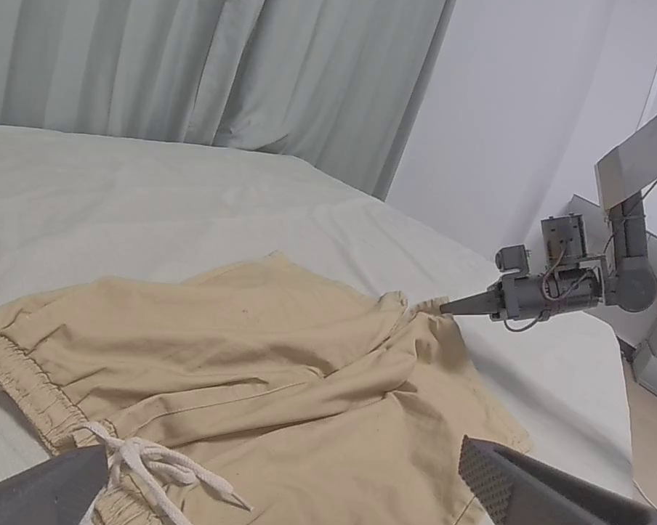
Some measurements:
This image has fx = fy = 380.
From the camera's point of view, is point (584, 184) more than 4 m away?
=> Nope.
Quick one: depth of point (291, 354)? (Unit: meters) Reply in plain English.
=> Point (291, 354) is at a depth of 0.342 m.
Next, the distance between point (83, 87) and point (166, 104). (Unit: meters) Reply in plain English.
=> The straight-line distance between point (83, 87) and point (166, 104) is 0.309 m.
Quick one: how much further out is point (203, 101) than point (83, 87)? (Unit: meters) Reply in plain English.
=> In this image, point (203, 101) is behind point (83, 87) by roughly 0.310 m.
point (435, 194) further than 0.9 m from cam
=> Yep.
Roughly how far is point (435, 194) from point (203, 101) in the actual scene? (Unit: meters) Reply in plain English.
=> In the real scene, point (435, 194) and point (203, 101) are separated by 1.497 m, point to point.
